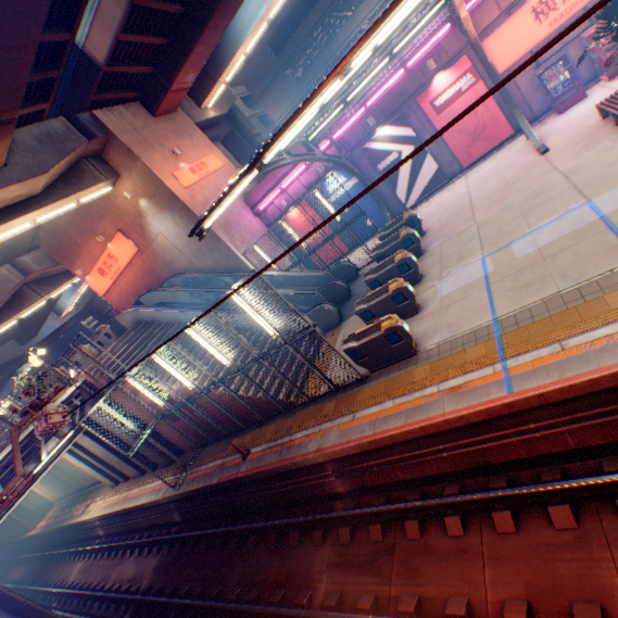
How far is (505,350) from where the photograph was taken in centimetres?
772

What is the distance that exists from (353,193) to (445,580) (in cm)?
1819

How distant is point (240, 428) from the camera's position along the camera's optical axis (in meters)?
14.8

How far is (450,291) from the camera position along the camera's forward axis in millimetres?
11004

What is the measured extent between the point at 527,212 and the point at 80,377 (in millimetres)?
19938

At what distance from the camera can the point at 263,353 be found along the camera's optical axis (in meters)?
11.5

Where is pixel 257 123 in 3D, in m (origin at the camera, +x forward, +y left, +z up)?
(43.01, 6.30, 23.32)

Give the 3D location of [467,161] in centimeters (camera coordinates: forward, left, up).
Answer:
(1753, -825, 768)

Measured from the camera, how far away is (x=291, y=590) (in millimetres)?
8995

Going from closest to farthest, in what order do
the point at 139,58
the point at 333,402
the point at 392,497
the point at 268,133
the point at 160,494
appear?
the point at 392,497 < the point at 333,402 < the point at 160,494 < the point at 139,58 < the point at 268,133

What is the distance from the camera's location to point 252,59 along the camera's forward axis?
118 feet

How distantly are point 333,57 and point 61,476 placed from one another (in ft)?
145

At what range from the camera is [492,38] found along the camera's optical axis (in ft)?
47.0

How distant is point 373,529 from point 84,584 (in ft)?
61.7

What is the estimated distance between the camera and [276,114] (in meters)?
38.6

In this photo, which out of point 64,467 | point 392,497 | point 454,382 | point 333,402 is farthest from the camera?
point 64,467

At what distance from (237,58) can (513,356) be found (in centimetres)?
2479

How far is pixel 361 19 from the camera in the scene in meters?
31.3

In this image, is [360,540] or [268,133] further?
[268,133]

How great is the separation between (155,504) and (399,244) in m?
16.7

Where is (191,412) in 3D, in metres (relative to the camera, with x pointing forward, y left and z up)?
(15.75, 5.16, -4.54)
